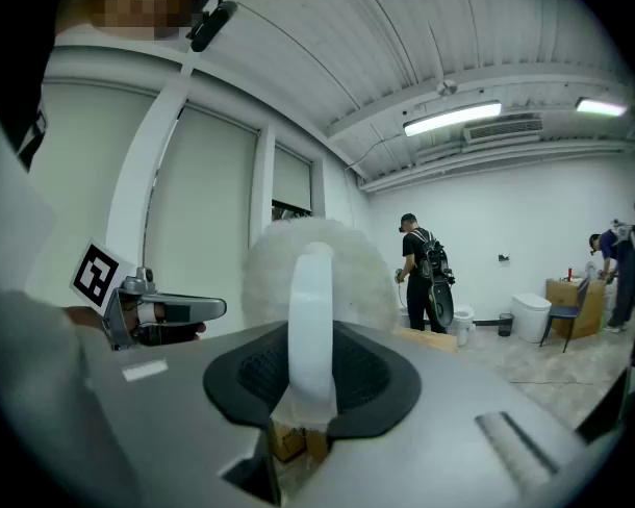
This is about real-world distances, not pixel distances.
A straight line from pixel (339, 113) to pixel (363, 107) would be 0.30 m long.
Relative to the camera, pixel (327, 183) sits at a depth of 1.95 m.
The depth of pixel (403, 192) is 2.59 m.
